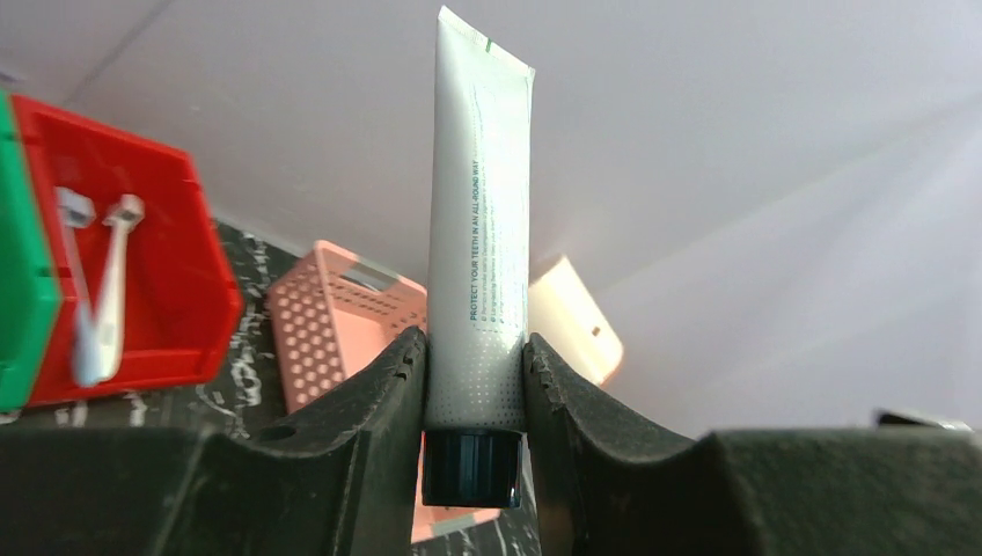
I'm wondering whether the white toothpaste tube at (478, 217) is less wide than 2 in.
Yes
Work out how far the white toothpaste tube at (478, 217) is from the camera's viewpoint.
6.0 in
